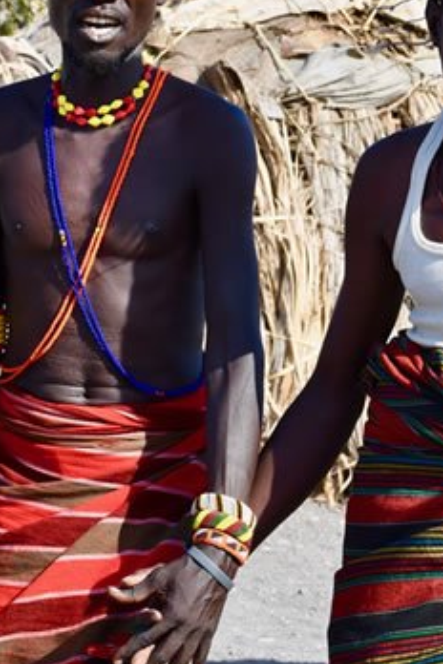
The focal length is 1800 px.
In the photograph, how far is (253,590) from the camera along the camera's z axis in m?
6.78

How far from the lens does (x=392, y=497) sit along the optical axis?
2.70m

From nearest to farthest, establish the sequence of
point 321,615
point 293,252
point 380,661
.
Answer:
point 380,661
point 321,615
point 293,252

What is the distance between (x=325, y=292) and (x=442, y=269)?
522cm

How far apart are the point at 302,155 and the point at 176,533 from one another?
512cm

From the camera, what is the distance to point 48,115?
3.02m

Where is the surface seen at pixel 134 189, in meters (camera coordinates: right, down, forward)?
(-0.14, -0.23, 2.91)

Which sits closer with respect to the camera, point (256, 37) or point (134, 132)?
point (134, 132)

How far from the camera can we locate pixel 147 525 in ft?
9.42

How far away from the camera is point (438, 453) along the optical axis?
8.71 ft

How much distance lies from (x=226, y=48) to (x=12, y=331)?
504cm

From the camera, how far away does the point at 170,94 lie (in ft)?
9.78

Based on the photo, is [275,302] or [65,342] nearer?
[65,342]

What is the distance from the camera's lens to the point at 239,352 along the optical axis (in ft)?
9.21

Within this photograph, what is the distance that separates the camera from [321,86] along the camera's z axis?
25.6ft

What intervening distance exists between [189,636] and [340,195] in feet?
17.6

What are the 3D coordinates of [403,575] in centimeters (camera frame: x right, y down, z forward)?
(27, 36, 267)

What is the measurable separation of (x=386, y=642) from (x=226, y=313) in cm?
56

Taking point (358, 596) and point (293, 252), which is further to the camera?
point (293, 252)

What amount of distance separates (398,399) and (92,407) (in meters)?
0.51

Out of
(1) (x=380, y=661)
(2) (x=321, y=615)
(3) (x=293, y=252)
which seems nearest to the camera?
(1) (x=380, y=661)

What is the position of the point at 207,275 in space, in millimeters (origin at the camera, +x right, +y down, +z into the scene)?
(-23, -89, 2847)

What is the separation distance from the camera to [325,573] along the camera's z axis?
23.2 ft
